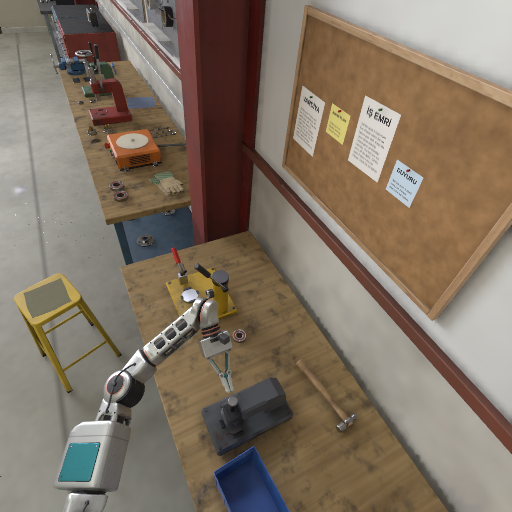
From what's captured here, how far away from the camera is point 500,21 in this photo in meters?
0.68

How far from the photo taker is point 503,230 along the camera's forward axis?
2.501 ft

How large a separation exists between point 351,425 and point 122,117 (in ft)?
9.07

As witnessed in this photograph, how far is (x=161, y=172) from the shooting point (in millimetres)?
2404

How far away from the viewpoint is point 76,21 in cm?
439.1

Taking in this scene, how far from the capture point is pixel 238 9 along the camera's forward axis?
4.635ft

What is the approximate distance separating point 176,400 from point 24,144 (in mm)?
4208

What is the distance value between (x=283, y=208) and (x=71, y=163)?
10.763 ft

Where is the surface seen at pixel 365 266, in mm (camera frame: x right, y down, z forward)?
(400, 38, 1260)

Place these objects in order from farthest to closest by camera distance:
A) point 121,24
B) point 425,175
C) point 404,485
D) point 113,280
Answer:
point 121,24 → point 113,280 → point 404,485 → point 425,175

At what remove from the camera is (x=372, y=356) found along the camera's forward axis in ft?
4.53

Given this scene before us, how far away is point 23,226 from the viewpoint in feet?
10.45

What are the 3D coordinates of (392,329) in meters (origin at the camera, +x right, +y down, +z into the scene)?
(0.484, 0.261, 1.224)

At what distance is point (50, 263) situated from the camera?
2902 millimetres

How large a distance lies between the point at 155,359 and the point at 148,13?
290.5cm

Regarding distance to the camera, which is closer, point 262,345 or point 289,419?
point 289,419

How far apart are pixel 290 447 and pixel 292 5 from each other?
1576 millimetres

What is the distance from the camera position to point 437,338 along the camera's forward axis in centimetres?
104.8

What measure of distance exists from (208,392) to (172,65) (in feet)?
7.70

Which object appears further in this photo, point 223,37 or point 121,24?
point 121,24

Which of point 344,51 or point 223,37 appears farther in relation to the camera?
point 223,37

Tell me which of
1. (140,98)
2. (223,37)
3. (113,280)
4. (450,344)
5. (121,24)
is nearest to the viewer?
(450,344)

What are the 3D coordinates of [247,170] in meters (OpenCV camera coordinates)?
(-0.047, -0.473, 1.908)
